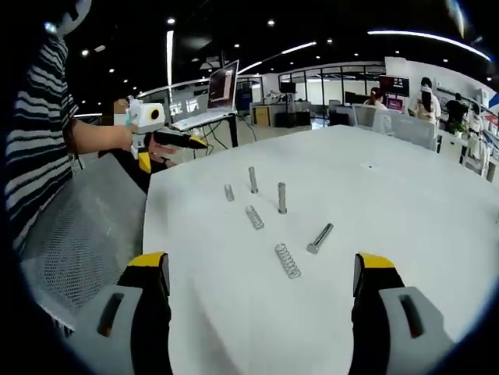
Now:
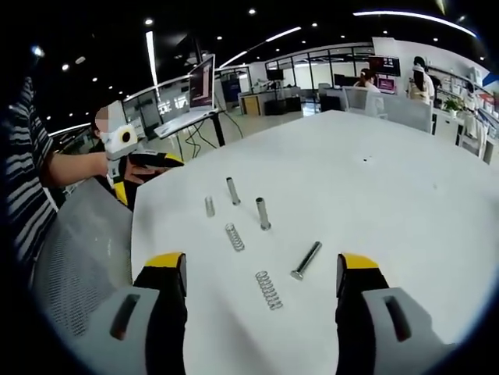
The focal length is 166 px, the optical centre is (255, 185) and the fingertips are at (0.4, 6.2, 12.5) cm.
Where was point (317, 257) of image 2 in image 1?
[329, 235]
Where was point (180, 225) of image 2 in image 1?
[199, 207]
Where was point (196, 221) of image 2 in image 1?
[217, 203]
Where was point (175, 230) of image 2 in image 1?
[195, 211]
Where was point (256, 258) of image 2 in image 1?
[274, 235]
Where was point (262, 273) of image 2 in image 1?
[281, 246]
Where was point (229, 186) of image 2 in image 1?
[250, 175]
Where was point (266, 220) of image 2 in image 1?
[283, 205]
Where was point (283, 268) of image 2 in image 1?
[299, 243]
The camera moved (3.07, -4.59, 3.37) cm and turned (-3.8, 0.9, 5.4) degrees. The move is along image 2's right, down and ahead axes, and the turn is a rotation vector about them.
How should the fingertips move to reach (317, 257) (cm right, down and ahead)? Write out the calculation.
Same point in image 1: (329, 235)
Lens distortion: too large to triangulate
Estimated depth ≈ 19.6 cm
Right of the camera ≈ 8.3 cm
Down from the camera ≈ 9.7 cm
Offset = (right, down, depth) − fingertips = (8.3, 9.7, 19.6) − (0.4, 6.2, 12.5) = (7.9, 3.5, 7.1) cm
Between the fingers? no
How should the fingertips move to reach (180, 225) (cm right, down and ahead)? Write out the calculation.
Same point in image 1: (199, 207)
Lens distortion: too large to triangulate
Estimated depth ≈ 30.5 cm
Right of the camera ≈ -15.3 cm
Down from the camera ≈ 8.2 cm
Offset = (right, down, depth) − fingertips = (-15.3, 8.2, 30.5) − (0.4, 6.2, 12.5) = (-15.7, 2.0, 18.0) cm
Between the fingers? no
